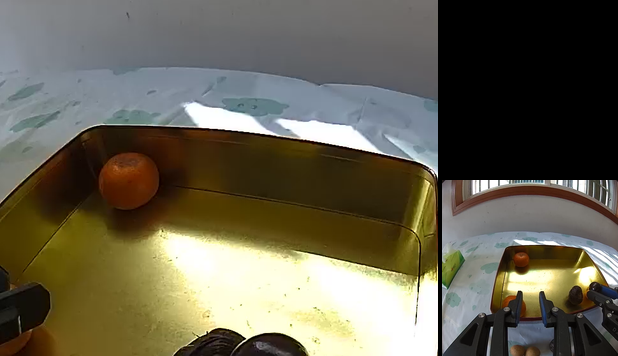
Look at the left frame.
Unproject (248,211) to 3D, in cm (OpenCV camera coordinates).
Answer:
(1.9, 2.2, 25.2)

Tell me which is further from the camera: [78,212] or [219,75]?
[219,75]

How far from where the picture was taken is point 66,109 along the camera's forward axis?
0.467 m

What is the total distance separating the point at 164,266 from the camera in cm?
22.2

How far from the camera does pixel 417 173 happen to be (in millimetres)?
198

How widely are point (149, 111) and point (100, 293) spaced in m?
0.243

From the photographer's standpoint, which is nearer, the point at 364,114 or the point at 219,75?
the point at 364,114

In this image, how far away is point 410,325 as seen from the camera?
16.7 cm

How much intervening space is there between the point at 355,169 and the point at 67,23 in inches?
28.44

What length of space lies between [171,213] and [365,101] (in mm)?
234

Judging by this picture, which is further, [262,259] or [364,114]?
[364,114]

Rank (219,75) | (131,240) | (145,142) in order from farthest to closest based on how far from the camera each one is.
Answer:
1. (219,75)
2. (145,142)
3. (131,240)

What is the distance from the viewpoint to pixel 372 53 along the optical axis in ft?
1.640

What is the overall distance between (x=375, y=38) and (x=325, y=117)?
8.63 inches

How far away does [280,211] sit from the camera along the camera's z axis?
0.249m

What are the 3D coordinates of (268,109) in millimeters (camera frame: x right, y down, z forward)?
(47, -69, 383)

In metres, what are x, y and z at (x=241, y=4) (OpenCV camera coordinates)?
(0.025, -0.267, 0.556)

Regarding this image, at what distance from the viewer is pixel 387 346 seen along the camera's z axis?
160mm

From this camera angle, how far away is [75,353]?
17.9 centimetres

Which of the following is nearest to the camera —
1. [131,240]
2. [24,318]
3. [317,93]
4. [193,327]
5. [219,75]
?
[24,318]

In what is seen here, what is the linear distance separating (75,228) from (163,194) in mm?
67

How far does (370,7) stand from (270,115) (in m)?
0.249

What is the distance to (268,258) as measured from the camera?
0.217 m
